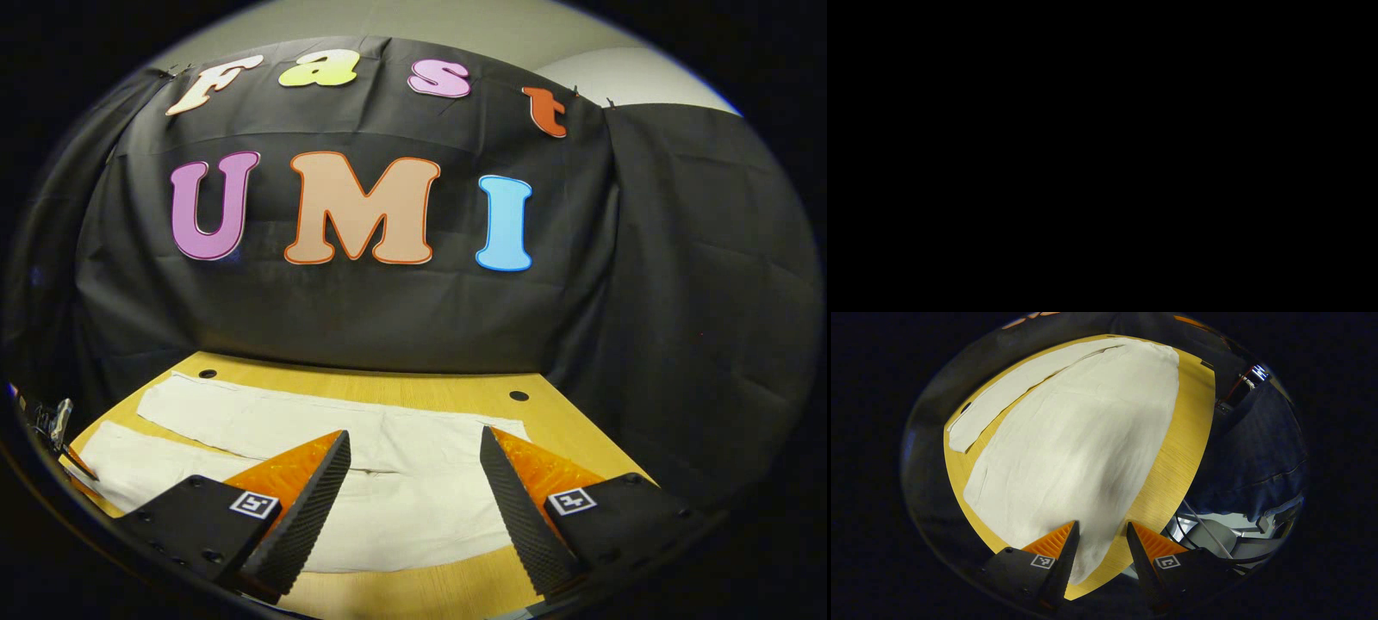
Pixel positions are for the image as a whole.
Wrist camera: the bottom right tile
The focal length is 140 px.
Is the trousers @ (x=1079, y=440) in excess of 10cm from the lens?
Yep
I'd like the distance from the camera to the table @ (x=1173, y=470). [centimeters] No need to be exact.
16cm
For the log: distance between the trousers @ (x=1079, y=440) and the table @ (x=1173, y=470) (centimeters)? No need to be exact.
13cm
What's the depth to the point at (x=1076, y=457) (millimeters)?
160mm
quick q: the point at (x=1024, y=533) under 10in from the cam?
Yep
